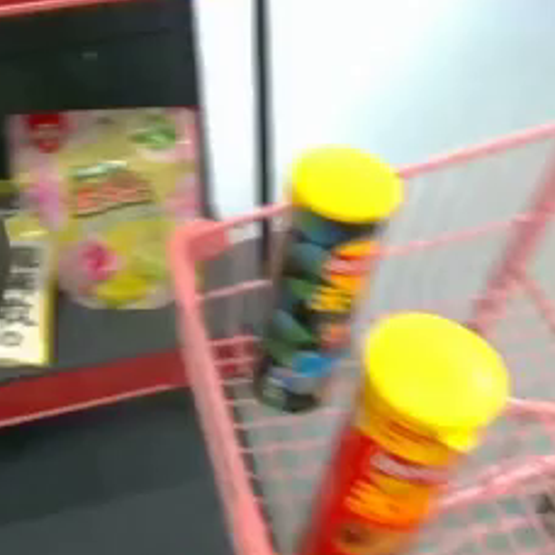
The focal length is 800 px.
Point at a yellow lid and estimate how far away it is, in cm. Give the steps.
Position in the image: (346, 186)
Endpoints: (292, 176), (400, 194)
Span in pixels = √((400 - 292)² + (194 - 176)²) = 109 px
Real span ≈ 6.7 cm
Distance = focal length · real span / span in pixels = 800 · 6.7 / 109 = 49.2 cm
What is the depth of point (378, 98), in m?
2.101
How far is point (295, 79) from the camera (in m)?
2.152
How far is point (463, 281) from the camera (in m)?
1.598
